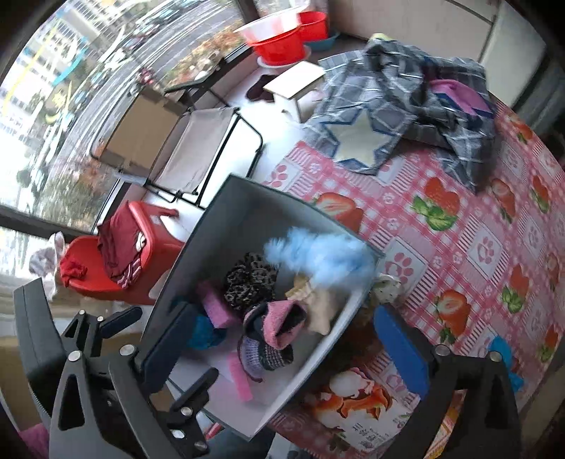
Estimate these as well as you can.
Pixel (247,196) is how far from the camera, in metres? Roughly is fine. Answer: 0.31 metres
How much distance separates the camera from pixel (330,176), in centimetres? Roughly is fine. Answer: 33 centimetres
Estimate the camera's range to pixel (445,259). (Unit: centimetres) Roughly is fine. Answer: 27 centimetres
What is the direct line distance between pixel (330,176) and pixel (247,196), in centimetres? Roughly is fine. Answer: 13 centimetres
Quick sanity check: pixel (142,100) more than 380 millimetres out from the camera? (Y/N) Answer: Y
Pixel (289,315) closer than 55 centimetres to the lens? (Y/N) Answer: Y
